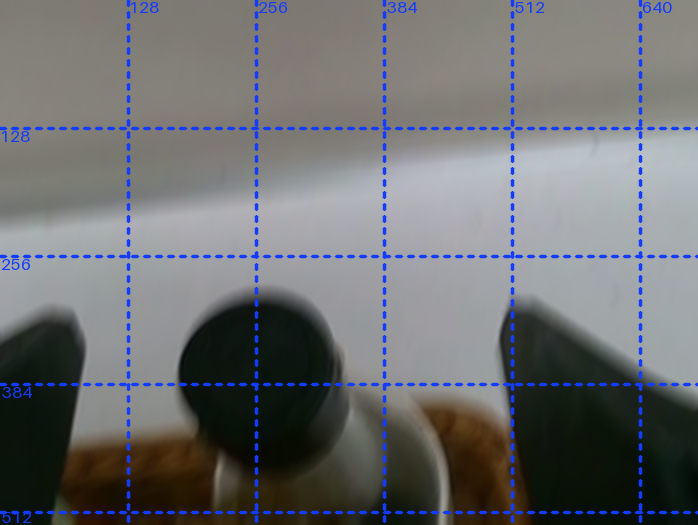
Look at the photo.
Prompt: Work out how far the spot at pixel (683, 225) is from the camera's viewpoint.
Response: ~0.47 m.

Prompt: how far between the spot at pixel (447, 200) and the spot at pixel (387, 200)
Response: ~0.03 m.

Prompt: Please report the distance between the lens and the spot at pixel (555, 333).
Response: ~0.13 m.

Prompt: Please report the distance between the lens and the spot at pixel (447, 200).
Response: ~0.50 m.

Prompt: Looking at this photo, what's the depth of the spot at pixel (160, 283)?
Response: ~0.49 m.

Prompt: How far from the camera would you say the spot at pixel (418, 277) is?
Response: ~0.47 m.

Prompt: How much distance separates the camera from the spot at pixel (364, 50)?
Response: ~0.47 m.

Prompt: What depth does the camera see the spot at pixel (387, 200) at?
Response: ~0.50 m.

